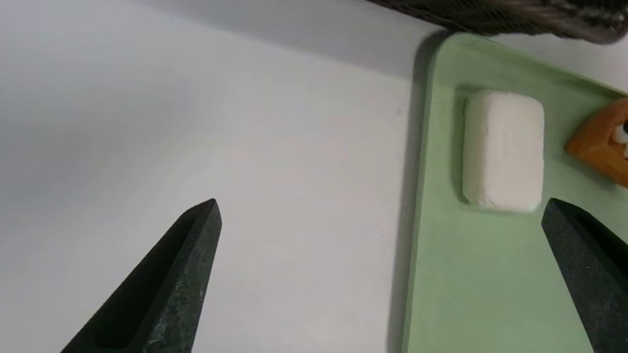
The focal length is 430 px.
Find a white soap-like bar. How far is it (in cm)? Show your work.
Location: (504, 150)
Edges: (500, 211), (506, 91)
Size in the image = sqrt((506 - 500)^2 + (211 - 91)^2) = 120 px
Actual size ≈ 8.6 cm
Depth = focal length * actual size / size in the image = 430 * 8.6 / 120 = 30.8 cm
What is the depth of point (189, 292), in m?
0.096
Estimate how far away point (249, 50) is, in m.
0.270
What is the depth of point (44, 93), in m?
0.228
